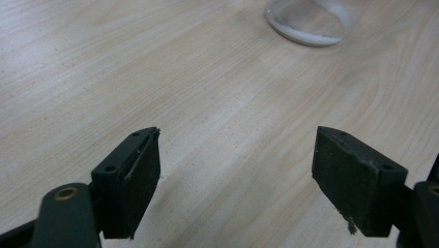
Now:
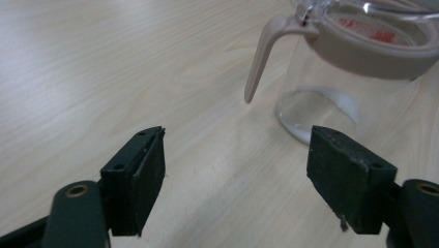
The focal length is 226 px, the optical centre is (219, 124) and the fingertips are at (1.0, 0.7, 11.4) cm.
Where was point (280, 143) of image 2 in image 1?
[266, 39]
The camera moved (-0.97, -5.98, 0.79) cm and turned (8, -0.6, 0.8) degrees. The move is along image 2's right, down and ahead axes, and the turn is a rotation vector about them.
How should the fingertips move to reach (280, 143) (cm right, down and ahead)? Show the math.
Same point in image 1: (266, 39)
Lens distortion: small
Without the rotation = (266, 39) rotated by (-8, 0.6, -0.8) degrees = (266, 73)
Parallax in y = 73 - 143 = -70 px
Pixels from centre = 73 - 124 = -51 px
Depth = (focal length · move down - pixels from centre · move ahead) / parallax = (226 · (-5.98) - (-51) · 0.79) / (-70) = (-1351.48 - (-40.29)) / (-70) = -1311.19 / (-70) = 18.7 cm
Right of the camera = (x - centre x) · depth / focal length = (280 - 219) · 18.7 / 226 = 5.0 cm
Down from the camera = (y - centre y) · depth / focal length = (143 - 124) · 18.7 / 226 = 1.6 cm
From the fingertips = (right, down, depth) - fingertips = (5.0, 1.6, 18.7) - (1.0, 0.7, 11.4) = (4.0, 0.9, 7.3) cm
Would closing now pinch that exact spot? no
